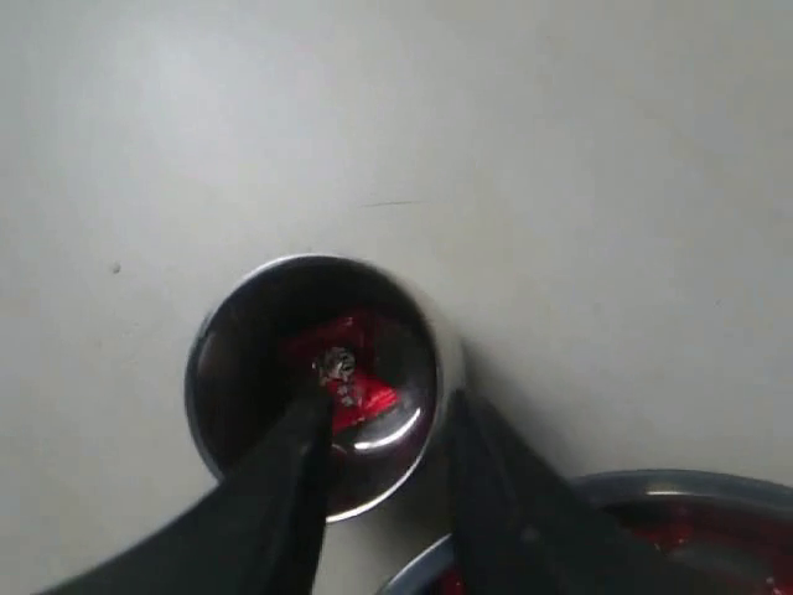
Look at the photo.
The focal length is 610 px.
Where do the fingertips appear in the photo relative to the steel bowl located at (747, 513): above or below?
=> The fingertips appear above the steel bowl located at (747, 513) in the photo.
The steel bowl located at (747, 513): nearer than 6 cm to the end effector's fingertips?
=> No.
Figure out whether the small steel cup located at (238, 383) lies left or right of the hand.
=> left
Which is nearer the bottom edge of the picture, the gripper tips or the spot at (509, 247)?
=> The gripper tips are closer to the bottom edge than the spot at (509, 247).
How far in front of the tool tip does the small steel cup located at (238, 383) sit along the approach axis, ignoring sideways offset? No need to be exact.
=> It's 5 cm.
